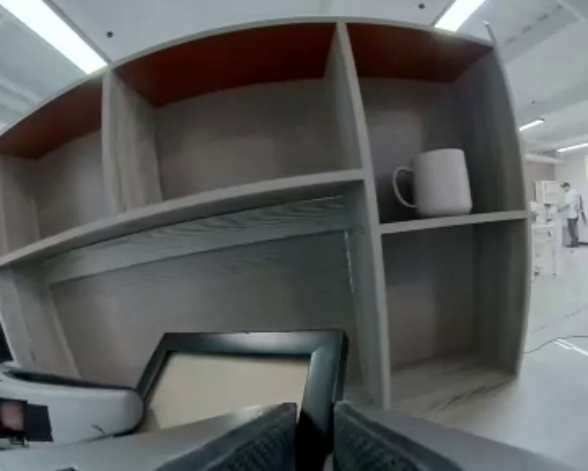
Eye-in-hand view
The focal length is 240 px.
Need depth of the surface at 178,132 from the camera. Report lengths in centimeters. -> 40.5cm
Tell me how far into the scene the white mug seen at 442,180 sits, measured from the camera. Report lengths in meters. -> 0.306m
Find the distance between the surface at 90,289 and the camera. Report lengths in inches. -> 15.8in
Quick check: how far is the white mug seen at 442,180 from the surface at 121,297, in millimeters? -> 564mm
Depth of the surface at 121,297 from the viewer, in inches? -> 15.8in
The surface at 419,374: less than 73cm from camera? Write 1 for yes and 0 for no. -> 1
